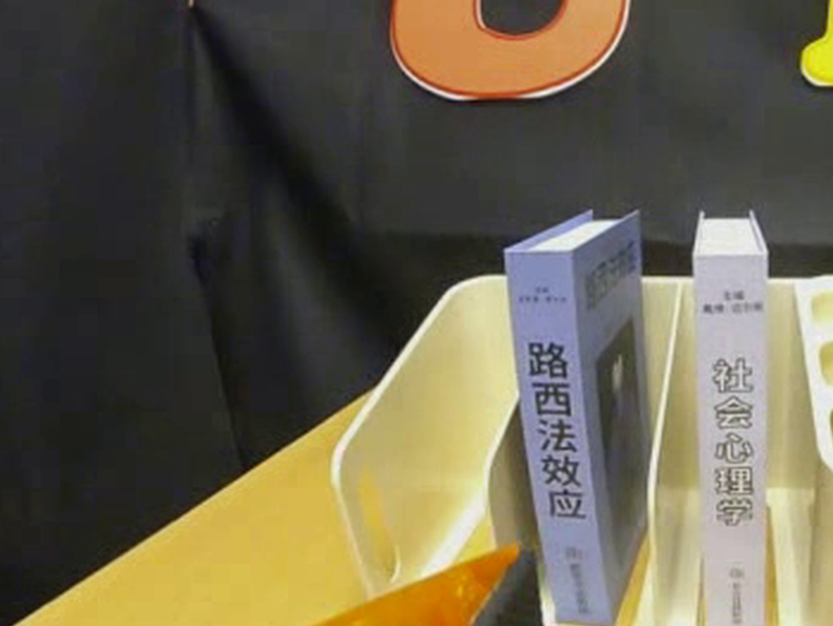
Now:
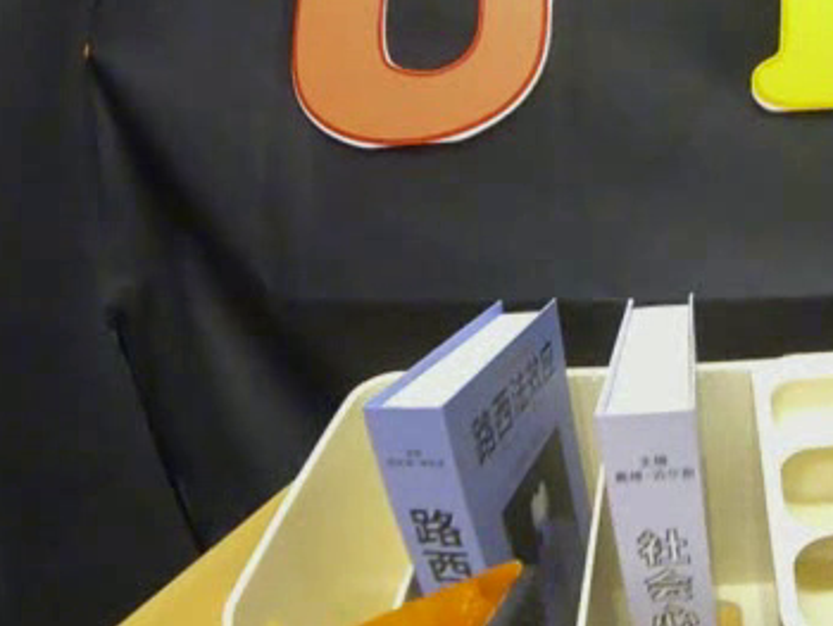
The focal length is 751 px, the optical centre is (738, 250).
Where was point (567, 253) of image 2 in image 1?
[631, 198]
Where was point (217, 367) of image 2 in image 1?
[290, 291]
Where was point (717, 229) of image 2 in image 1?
[765, 185]
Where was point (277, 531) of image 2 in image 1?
[388, 382]
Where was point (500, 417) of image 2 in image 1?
[601, 281]
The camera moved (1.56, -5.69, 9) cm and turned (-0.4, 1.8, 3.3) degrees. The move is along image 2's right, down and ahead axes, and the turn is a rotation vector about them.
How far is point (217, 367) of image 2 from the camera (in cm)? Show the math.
Match in image 1: (290, 291)
Lens distortion: too large to triangulate
Depth by eye ≈ 66.9 cm
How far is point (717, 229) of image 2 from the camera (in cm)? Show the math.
Match in image 1: (765, 185)
Lens distortion: too large to triangulate
Depth by eye ≈ 62.4 cm
